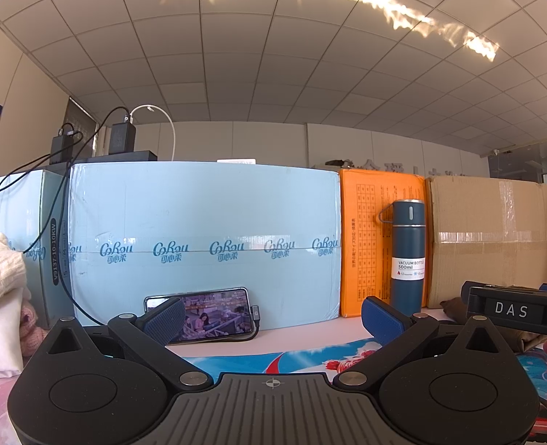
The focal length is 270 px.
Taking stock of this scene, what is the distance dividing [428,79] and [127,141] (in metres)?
3.36

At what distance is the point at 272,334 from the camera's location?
42.0 cm

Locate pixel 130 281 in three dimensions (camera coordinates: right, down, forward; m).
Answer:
(-0.218, 0.088, 0.366)

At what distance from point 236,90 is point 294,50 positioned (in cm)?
108.3

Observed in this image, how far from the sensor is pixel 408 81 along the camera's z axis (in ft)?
8.71

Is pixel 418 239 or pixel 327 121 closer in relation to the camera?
pixel 418 239

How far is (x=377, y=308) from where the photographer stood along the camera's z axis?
118mm

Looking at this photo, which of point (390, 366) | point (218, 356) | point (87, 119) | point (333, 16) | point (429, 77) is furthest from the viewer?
point (87, 119)

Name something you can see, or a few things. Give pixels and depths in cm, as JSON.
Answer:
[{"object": "phone", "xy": [214, 315], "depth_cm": 39.1}, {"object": "printed mat", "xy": [270, 358], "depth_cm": 32.4}, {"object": "light blue box", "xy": [204, 243], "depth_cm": 40.9}]

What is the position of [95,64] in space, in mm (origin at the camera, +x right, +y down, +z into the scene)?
(-1906, -1722, 2092)

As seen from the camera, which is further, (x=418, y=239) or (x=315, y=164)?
(x=315, y=164)

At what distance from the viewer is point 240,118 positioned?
160.45 inches

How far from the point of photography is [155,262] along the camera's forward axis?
38.2cm

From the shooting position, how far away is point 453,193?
0.48m

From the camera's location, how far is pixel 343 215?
1.651 ft

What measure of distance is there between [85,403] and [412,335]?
0.10 metres

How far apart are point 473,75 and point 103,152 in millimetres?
5347

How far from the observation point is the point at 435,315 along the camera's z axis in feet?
1.45
